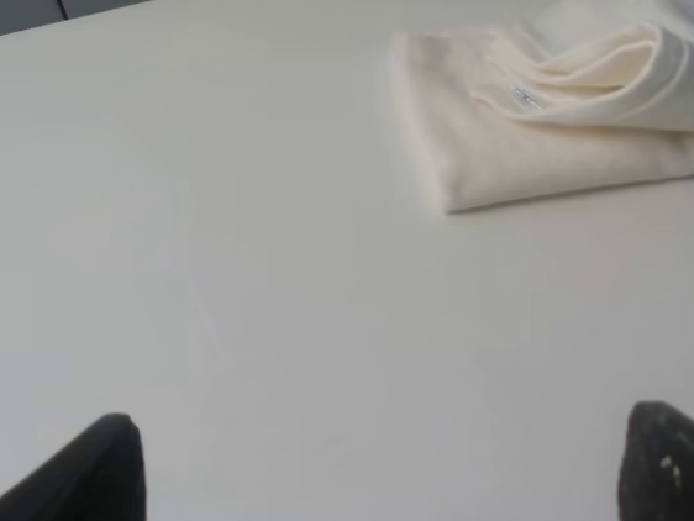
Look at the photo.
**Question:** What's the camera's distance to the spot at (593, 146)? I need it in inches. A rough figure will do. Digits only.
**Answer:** 19

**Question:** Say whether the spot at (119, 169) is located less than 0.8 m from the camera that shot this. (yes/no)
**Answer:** yes

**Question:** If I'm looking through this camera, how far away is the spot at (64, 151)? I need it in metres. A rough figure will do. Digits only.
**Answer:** 0.52

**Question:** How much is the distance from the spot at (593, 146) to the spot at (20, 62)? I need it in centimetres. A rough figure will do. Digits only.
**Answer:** 43

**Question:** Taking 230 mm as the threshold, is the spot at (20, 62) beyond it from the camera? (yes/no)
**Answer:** yes

